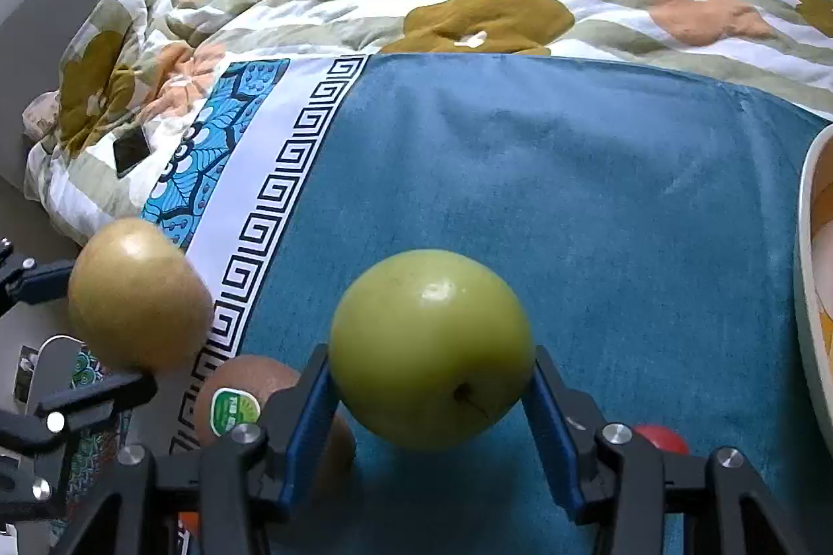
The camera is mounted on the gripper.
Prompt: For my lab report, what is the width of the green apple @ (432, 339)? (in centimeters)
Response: 5.0 centimeters.

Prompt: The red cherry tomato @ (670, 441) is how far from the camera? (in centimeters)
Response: 10.1 centimeters.

